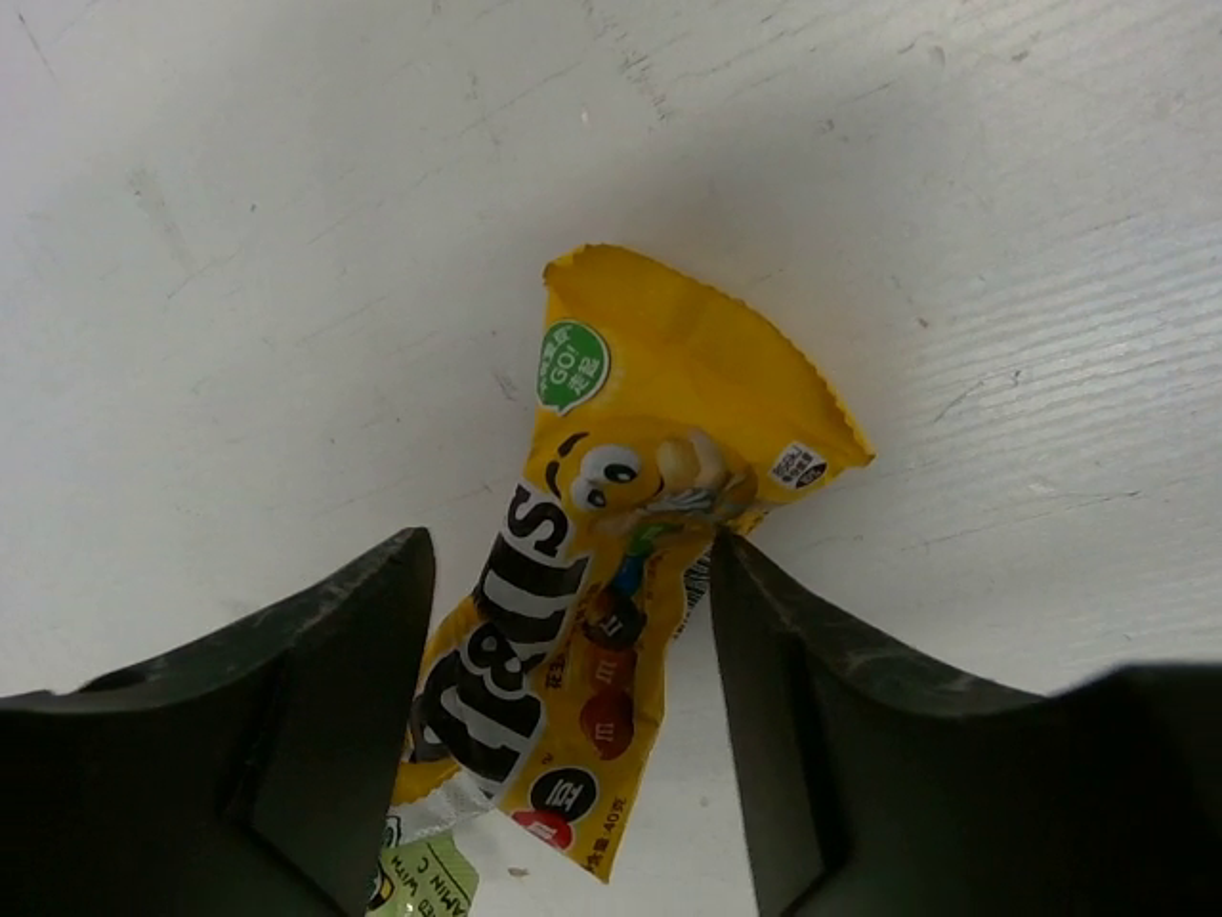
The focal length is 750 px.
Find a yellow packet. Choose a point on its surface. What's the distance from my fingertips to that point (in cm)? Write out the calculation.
Where the fingertips would meet: at (569, 550), depth ≈ 14.9 cm
Yellow packet: at (684, 421), depth ≈ 12.1 cm
Ahead = object depth − fingertip depth = 12.1 − 14.9 = -2.8 cm
Right of the fingertips ≈ 2.0 cm
Down from the fingertips ≈ -2.4 cm
Straight-line distance = √(ahead² + right² + down²) = √((-2.8)² + 2.0² + (-2.4)²) = 4.2 cm
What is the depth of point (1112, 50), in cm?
10.9
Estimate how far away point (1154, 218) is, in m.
0.12
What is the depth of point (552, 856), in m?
0.22
